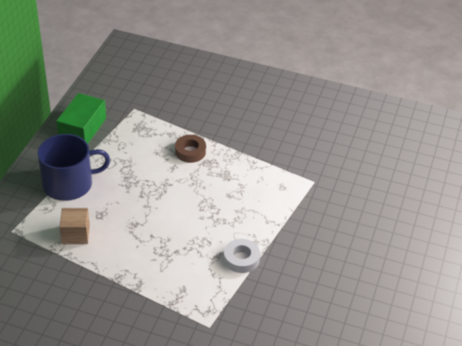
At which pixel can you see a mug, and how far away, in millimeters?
(67, 156), 1778 millimeters

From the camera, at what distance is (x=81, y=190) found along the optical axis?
68.30 inches

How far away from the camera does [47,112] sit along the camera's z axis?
7.777 feet

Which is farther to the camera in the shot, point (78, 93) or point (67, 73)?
point (67, 73)

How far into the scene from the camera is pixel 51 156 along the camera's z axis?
5.785 feet

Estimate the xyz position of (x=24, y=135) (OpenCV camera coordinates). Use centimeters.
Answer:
(-49.4, -9.1, 228.0)

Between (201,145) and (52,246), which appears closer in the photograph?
(52,246)

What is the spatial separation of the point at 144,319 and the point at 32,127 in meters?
0.901

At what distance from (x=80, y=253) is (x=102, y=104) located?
350 millimetres

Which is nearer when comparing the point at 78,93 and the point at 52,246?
the point at 52,246

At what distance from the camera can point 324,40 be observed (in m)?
3.310

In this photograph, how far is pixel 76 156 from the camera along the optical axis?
1.777m

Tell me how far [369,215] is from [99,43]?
175.6 cm

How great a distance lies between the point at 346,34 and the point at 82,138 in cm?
171.8

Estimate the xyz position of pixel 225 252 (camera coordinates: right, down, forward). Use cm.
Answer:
(-0.9, 13.7, 163.4)

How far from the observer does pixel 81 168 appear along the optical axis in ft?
5.580

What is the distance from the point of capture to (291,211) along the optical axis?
1.735 m

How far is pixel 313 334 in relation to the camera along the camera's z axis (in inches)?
60.71
